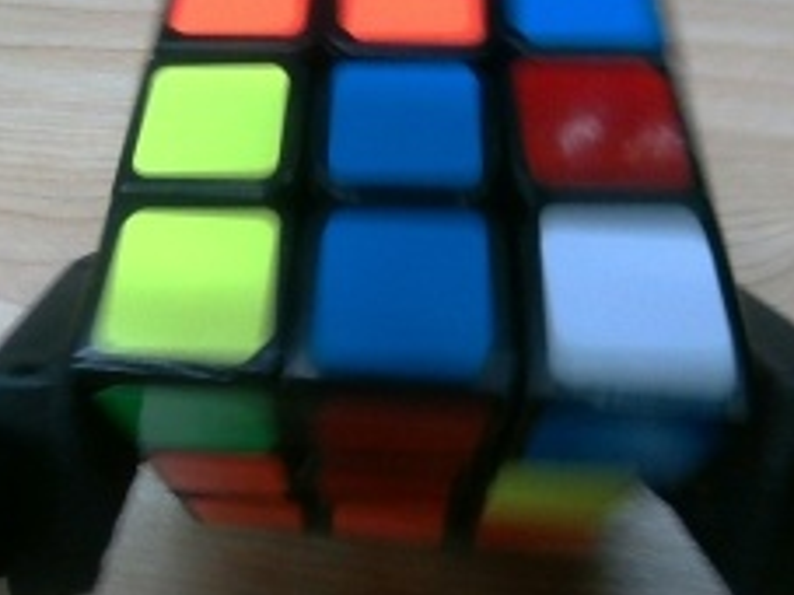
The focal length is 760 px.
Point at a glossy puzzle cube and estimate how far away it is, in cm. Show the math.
Position in the image: (407, 348)
Endpoints: (103, 248), (722, 248)
Apparent size = 722 − 103 = 619 px
Physical size ≈ 5.5 cm
Distance = focal length × physical size / apparent size = 760 × 5.5 / 619 = 6.8 cm
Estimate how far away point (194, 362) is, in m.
0.063
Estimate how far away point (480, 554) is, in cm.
10.5
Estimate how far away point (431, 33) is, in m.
0.080
